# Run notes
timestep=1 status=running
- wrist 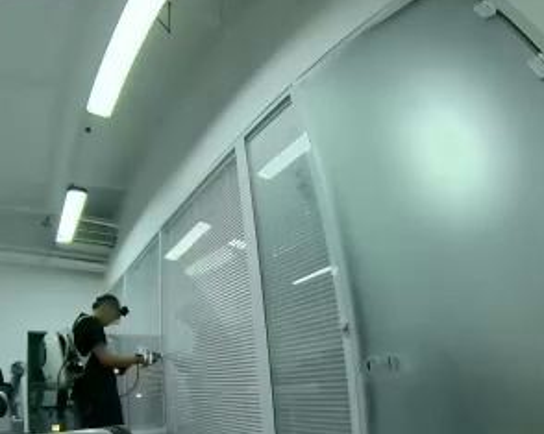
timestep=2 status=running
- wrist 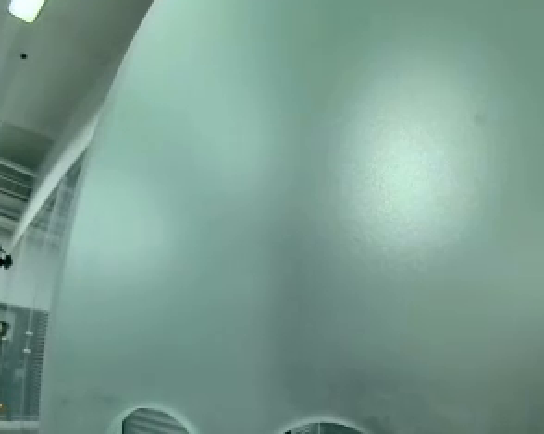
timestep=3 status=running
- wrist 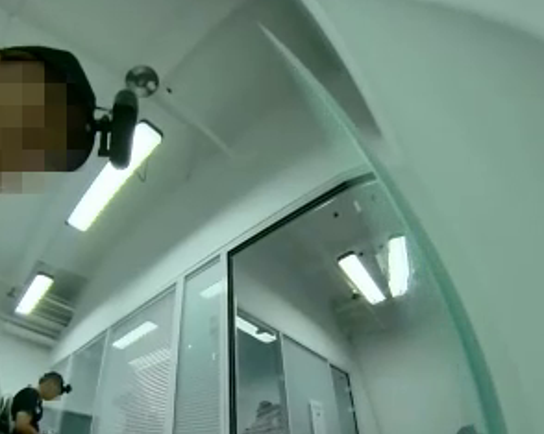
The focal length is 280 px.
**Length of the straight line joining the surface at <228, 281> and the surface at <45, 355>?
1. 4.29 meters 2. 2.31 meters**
1. 4.29 meters

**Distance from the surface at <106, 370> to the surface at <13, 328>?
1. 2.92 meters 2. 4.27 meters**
1. 2.92 meters

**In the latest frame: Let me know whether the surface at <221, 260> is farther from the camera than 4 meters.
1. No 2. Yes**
1. No

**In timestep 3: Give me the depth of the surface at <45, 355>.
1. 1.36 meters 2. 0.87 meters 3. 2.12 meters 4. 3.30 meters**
4. 3.30 meters

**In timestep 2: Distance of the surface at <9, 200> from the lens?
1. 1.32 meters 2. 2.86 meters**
2. 2.86 meters

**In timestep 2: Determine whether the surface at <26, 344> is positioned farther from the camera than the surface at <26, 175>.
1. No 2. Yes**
1. No

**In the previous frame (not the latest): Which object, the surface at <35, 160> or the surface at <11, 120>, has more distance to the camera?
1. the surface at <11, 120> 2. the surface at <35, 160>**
2. the surface at <35, 160>

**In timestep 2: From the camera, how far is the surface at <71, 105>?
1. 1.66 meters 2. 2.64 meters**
2. 2.64 meters

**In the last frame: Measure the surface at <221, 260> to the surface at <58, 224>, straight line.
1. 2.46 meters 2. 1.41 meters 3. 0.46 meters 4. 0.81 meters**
1. 2.46 meters

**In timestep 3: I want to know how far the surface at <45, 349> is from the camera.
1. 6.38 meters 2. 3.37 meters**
2. 3.37 meters

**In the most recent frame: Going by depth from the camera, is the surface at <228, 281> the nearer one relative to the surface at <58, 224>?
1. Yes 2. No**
1. Yes

